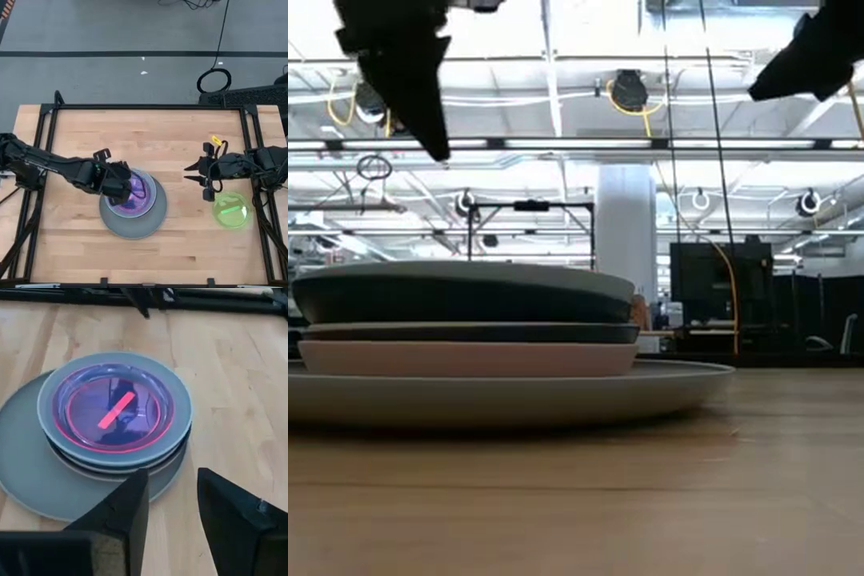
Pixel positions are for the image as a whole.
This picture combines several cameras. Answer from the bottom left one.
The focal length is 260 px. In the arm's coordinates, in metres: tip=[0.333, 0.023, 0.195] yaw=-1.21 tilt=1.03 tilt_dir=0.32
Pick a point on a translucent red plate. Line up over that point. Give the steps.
Translucent red plate: at (114, 408)
Spot straight below the gripper: (142, 571)
Error right in the image ≈ -0.042 m
Error up in the image ≈ 0.180 m
Image right, in the arm's axes = (cos(yaw), sin(yaw)) = (cos(-1.21), sin(-1.21)) = (0.353, -0.936)
Image up, in the arm's axes = (-sin(yaw), cos(yaw)) = (0.936, 0.353)
Move = error right × image right + error up × image up = -0.042 × (0.353, -0.936) + 0.180 × (0.936, 0.353) = (0.154, 0.103) m
Goal = tip + move = (0.333, 0.023) + (0.154, 0.103) = (0.487, 0.126) m
Distance to move = √(0.154² + 0.103²) = 0.185 m
Already lined up (within 0.02 m)? 0.185 ≥ 0.02, so no
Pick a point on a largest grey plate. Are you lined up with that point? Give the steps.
Largest grey plate: at (17, 468)
Spot straight below the gripper: (142, 571)
Error right in the image ≈ -0.151 m
Error up in the image ≈ 0.104 m
Image right, in the arm's axes = (cos(yaw), sin(yaw)) = (cos(-1.21), sin(-1.21)) = (0.353, -0.936)
Image up, in the arm's axes = (-sin(yaw), cos(yaw)) = (0.936, 0.353)
Move = error right × image right + error up × image up = -0.151 × (0.353, -0.936) + 0.104 × (0.936, 0.353) = (0.044, 0.178) m
Goal = tip + move = (0.333, 0.023) + (0.044, 0.178) = (0.377, 0.201) m
Distance to move = √(0.044² + 0.178²) = 0.183 m
Lined up (within 0.02 m)? 0.183 ≥ 0.02, so no
